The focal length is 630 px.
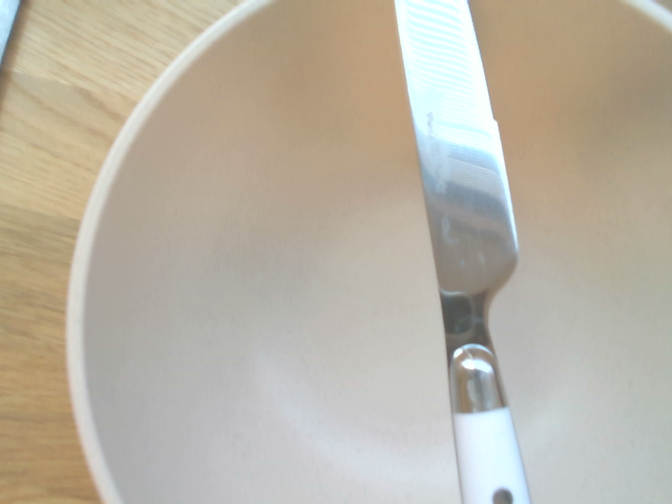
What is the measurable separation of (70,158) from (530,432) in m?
0.201

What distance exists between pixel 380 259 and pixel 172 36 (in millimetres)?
122

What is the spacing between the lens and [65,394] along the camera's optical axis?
0.788ft

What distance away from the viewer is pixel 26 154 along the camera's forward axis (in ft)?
0.801

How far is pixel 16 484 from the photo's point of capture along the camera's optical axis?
238 mm

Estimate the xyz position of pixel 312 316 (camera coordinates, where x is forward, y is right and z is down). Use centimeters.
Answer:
(23.3, -0.8, 2.3)

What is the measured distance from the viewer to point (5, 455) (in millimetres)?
238

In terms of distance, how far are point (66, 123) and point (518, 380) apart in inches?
7.76

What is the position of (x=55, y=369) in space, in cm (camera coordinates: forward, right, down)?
(24.1, -10.5, 4.3)

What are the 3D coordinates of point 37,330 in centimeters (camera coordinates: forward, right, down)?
(24.1, -11.2, 2.9)

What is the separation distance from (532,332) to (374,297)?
0.198ft

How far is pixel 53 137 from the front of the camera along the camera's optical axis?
246 mm

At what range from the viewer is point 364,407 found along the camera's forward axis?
0.233 m

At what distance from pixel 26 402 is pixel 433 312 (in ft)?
0.510

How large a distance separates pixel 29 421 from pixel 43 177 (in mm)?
92

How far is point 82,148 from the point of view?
0.247 meters

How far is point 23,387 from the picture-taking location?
239 mm

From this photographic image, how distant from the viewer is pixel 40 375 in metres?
0.240
